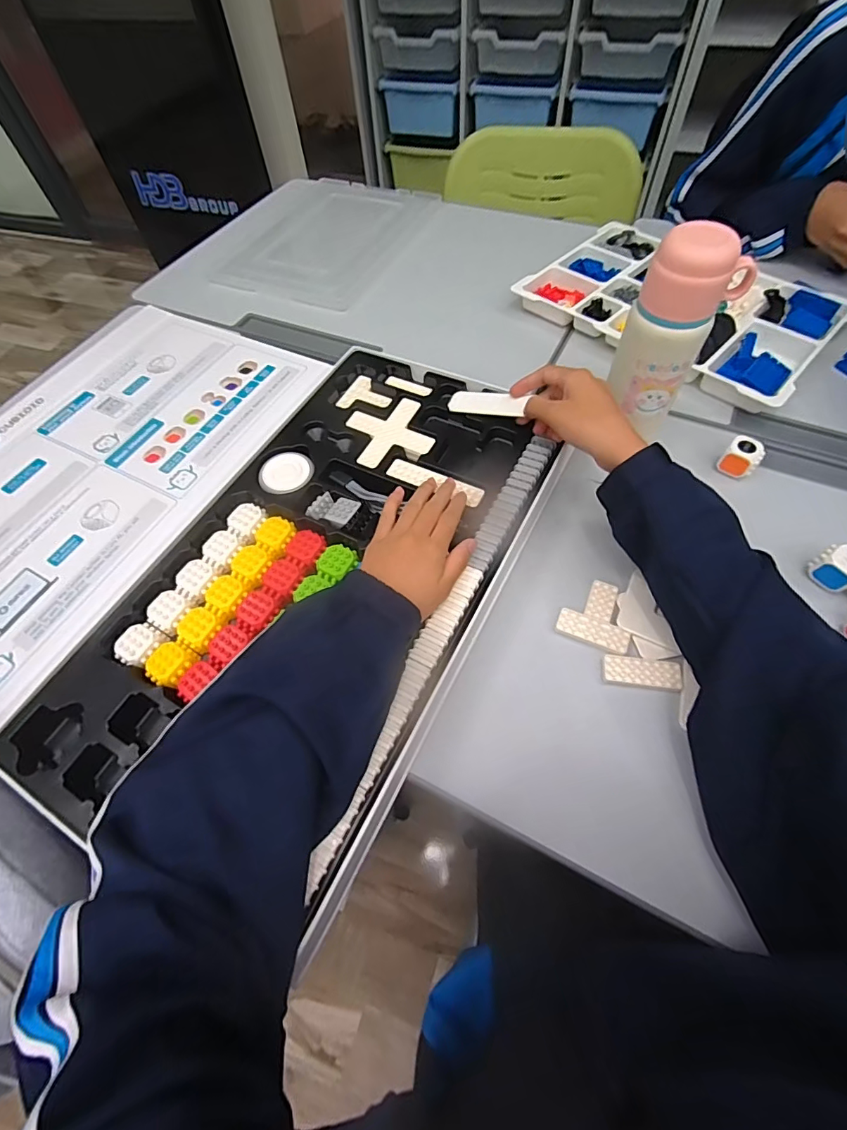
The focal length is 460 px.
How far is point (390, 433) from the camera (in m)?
0.503
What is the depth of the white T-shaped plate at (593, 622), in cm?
42.8
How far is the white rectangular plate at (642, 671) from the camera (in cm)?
40.0
